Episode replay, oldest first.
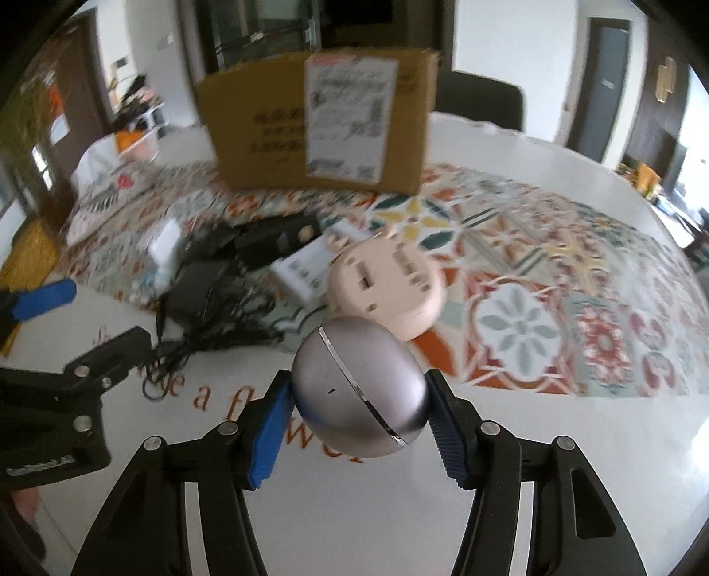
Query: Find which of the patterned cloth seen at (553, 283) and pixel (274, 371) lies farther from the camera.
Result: The patterned cloth seen at (553, 283).
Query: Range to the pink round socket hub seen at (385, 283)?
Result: 6.2 inches.
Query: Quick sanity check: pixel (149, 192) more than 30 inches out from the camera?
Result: No.
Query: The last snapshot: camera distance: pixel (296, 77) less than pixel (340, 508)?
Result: No.
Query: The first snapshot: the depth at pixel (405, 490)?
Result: 4.8 inches.
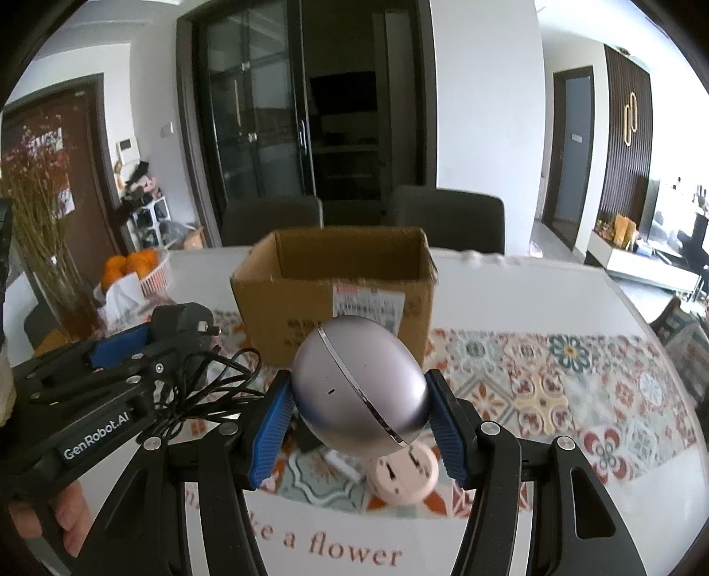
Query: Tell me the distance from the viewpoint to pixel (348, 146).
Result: 115.9 inches.
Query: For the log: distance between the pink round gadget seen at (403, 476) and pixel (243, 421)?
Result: 8.3 inches.
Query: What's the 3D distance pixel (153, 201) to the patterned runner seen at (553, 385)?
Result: 90.3 inches.
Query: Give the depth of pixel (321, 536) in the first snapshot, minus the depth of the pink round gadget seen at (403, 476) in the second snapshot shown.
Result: -4.7 inches.
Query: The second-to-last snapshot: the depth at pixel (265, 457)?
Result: 2.8 inches.
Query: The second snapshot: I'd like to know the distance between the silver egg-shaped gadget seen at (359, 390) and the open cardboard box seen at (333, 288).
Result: 7.8 inches.
